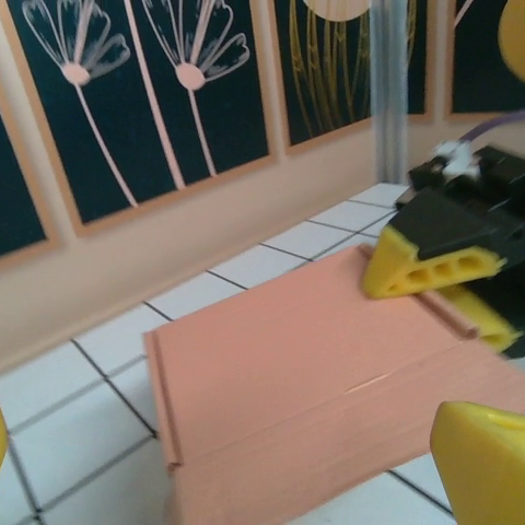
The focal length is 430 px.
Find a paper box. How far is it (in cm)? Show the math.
Position in the image: (299, 387)
Edge pixels: (164, 451), (461, 319)
Apparent size = √((461 - 164)² + (451 - 319)²) = 325 px
Actual size ≈ 15.1 cm
Depth = focal length · actual size / apparent size = 430 · 15.1 / 325 = 20.0 cm
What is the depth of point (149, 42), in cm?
51.1
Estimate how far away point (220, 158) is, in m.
0.61
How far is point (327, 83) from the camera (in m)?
0.69
